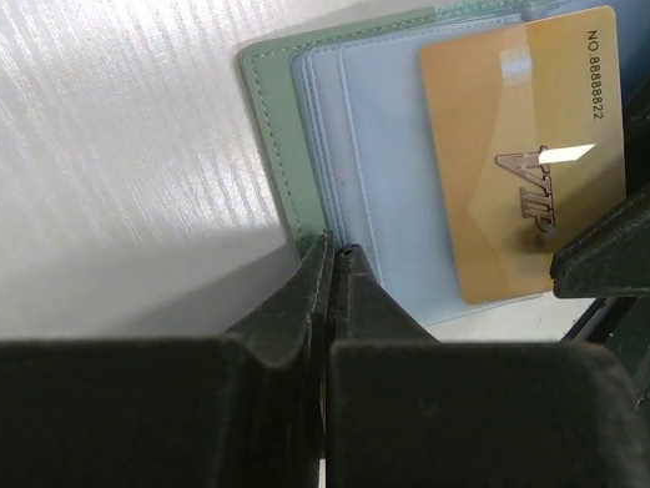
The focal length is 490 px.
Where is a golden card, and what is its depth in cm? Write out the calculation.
Location: (524, 151)
Endpoints: (439, 174), (623, 140)
Size in pixels = sqrt((623 - 439)^2 + (174 - 140)^2) = 187 px
Actual size: about 5.1 cm
Distance from the camera = focal length * actual size / size in pixels = 490 * 5.1 / 187 = 13.4 cm
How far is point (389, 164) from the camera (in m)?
0.14
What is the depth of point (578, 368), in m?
0.03
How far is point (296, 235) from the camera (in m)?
0.14
